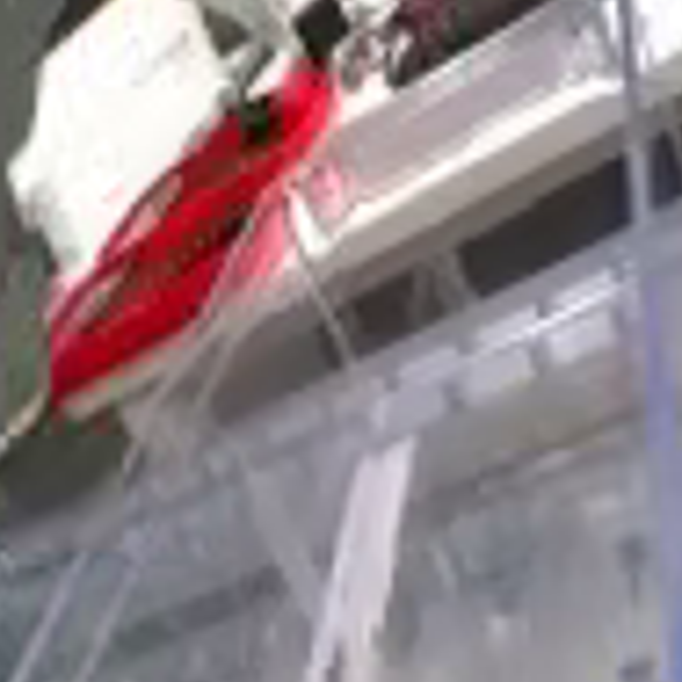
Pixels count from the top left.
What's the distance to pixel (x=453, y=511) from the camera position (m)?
Somewhere near 0.246 m.

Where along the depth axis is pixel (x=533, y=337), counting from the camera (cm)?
Pixel (x=533, y=337) sits about 26.8 cm away.

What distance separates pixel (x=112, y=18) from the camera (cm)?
Around 111.7 cm.

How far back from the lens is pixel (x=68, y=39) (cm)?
Depth: 105.8 cm.

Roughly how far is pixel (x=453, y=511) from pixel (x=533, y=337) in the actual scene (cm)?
Close to 4.6 cm.

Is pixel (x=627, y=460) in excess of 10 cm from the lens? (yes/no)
Yes

